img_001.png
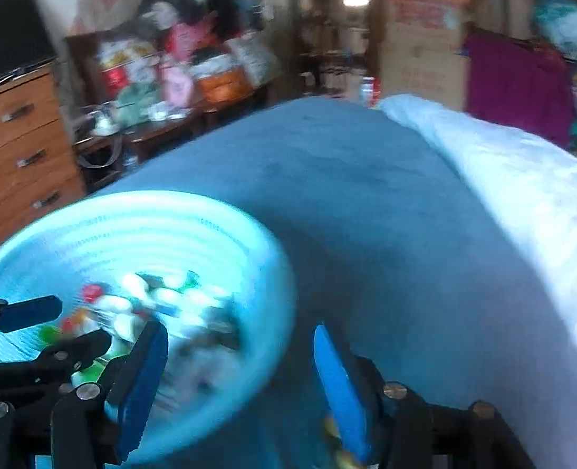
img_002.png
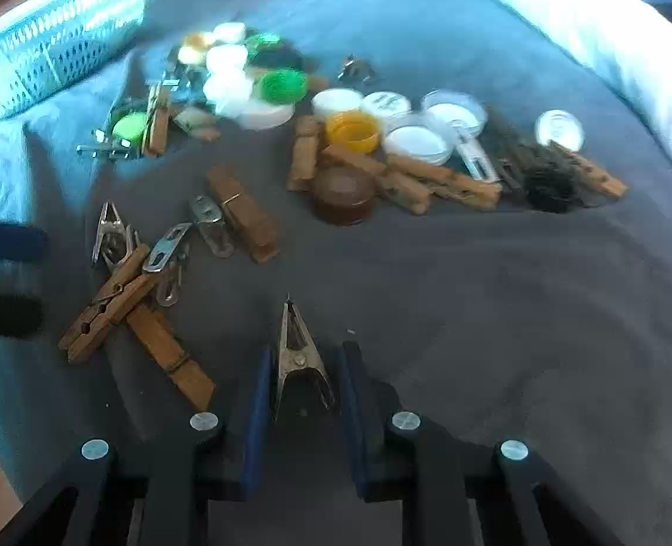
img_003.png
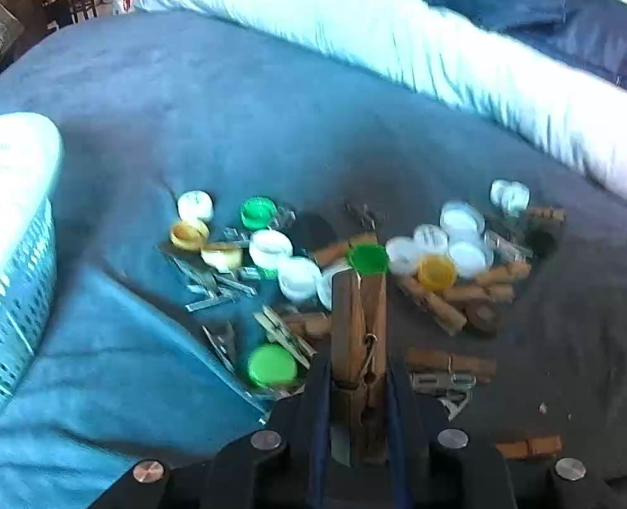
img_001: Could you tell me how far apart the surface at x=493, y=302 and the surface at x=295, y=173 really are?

0.470 m.

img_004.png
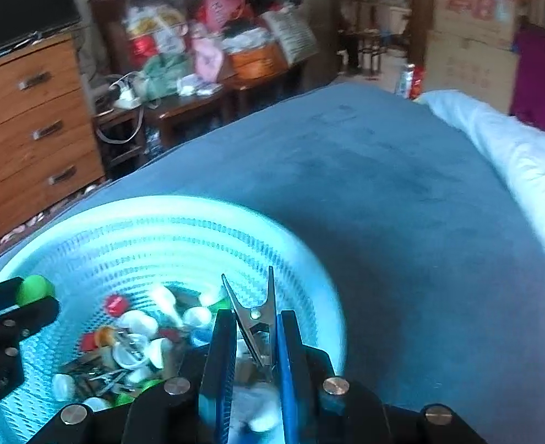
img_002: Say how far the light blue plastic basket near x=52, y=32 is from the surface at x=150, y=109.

0.177 m.

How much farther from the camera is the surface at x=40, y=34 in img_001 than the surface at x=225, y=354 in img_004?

0.760 m.

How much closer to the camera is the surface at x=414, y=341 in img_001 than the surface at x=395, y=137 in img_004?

0.464 m.

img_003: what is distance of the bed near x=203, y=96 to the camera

0.492 m.

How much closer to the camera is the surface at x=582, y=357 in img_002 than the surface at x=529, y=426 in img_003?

0.084 m.

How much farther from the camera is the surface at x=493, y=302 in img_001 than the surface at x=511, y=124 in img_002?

0.199 m.

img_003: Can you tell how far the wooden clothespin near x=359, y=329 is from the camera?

0.111 m.

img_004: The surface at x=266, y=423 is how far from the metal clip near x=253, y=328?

0.177 m.

